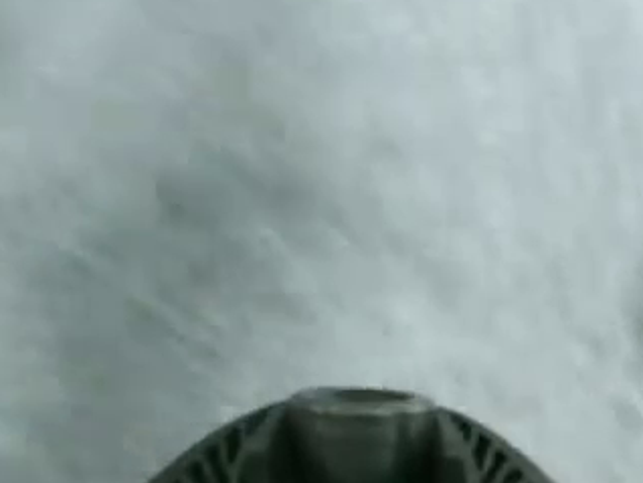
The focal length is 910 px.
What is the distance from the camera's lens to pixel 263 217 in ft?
0.86

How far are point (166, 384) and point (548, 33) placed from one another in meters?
0.15

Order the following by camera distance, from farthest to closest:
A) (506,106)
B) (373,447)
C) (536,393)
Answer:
(506,106), (536,393), (373,447)

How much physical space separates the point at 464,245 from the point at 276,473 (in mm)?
150

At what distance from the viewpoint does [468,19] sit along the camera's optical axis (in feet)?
0.92

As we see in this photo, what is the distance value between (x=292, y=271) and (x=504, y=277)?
60mm

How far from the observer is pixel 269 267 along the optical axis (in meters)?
0.26

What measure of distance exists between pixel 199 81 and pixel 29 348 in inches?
3.54

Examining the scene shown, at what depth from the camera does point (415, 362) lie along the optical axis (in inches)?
9.67

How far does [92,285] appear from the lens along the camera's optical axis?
255mm

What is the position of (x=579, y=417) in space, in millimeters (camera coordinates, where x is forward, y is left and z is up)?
(240, -69, -47)

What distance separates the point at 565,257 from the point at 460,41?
0.07 meters

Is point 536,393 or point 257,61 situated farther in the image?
point 257,61

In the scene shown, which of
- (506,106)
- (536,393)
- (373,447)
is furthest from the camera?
(506,106)

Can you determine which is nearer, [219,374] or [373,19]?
[219,374]

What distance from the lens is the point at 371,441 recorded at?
11.2 centimetres

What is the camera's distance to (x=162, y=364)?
247mm

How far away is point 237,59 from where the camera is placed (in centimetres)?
27.8

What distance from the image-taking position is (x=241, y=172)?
26.6 centimetres

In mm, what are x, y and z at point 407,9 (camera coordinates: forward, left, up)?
(282, -27, 72)

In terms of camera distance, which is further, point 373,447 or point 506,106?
point 506,106

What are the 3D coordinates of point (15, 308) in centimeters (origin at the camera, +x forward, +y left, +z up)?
(25.4, 8.2, -1.8)

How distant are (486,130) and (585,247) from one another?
0.150 ft
